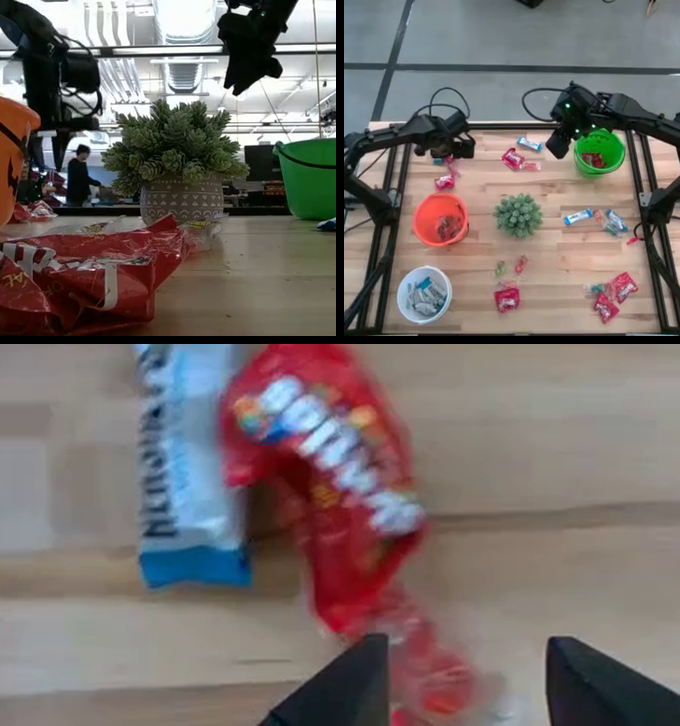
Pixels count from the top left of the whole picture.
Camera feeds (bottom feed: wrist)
What two moves in the plane perpendicular to the gripper's axis would put the TCP in line with the red packet near (330, 469)?
[A] 3 cm to the left, then 2 cm up [B] 3 cm to the right, then 2 cm down [C] 3 cm to the right, then 2 cm up [D] 3 cm to the left, then 2 cm down
Answer: A
Work out how the tool tip must move in its own frame to touch the blue-and-white bar near (189, 416).
[A] 7 cm to the left, then 3 cm down, then 7 cm forward [B] 7 cm to the right, then 3 cm down, then 7 cm forward [C] 7 cm to the left, then 3 cm up, then 7 cm forward [D] 7 cm to the right, then 3 cm up, then 7 cm forward
Answer: C
Compute the distance along the gripper's forward axis from the finger tips to the red packet near (330, 469). Roughly is fine.
Answer: 6 cm
